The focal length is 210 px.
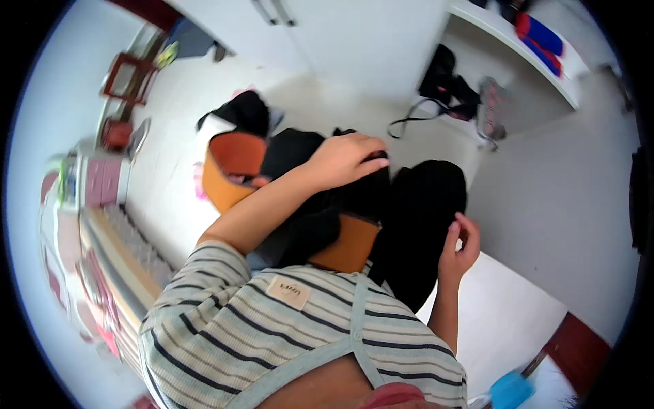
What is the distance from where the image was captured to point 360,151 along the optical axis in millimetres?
294

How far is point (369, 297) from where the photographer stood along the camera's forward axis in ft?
0.765

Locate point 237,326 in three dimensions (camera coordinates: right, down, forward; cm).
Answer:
(-8.0, 11.2, 14.7)

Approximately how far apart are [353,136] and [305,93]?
61.7cm

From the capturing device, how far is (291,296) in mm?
198

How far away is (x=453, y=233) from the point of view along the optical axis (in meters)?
0.266

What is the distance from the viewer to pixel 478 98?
0.550 m

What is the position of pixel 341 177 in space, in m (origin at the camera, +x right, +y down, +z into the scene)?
(0.019, -0.033, 0.296)

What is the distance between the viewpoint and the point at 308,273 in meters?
0.243

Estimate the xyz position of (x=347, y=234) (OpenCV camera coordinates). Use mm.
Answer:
(35, 63, 383)

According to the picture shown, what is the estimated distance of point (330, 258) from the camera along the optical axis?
0.379 metres

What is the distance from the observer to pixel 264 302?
0.598ft

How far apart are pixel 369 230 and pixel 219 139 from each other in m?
0.384

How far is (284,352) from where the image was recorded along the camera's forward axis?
147mm

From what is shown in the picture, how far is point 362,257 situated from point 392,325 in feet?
0.608
